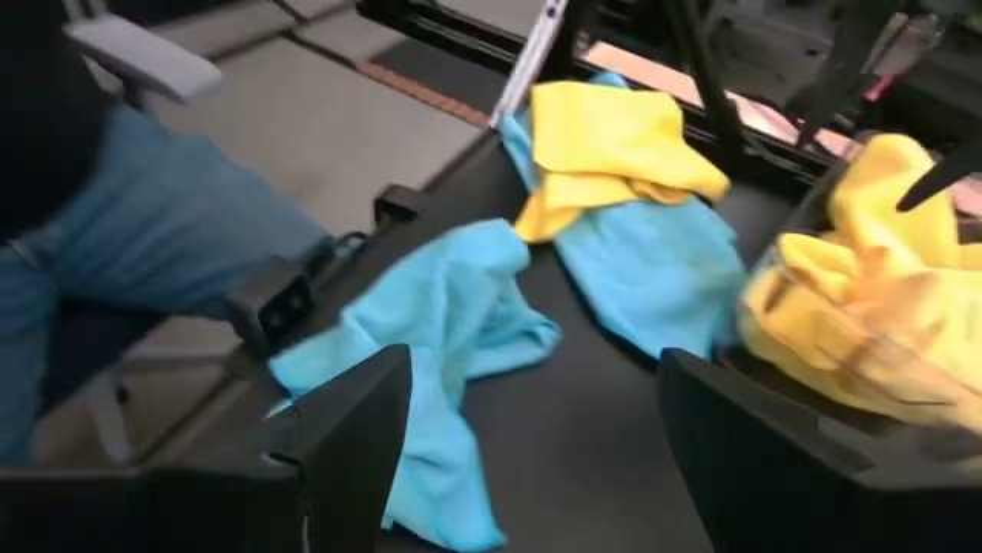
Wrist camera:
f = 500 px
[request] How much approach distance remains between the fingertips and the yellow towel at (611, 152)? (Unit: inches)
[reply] Along where the gripper points, the separation between its tips and the yellow towel at (611, 152) is 14.6 inches.
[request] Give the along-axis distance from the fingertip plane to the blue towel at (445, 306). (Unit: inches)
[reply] The remaining forward travel before the fingers are even with the blue towel at (445, 306) is 7.4 inches.
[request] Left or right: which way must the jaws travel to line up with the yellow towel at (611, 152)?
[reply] To line up with the yellow towel at (611, 152), the gripper must shift right.
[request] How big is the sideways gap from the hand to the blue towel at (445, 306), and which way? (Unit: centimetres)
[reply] Seen from the wrist camera, the blue towel at (445, 306) is offset from the fingertips by 4.1 centimetres left.
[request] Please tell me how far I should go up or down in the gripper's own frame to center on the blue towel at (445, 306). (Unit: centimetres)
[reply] In the tool frame, the vertical correction needed to align with the blue towel at (445, 306) is 6.9 centimetres down.
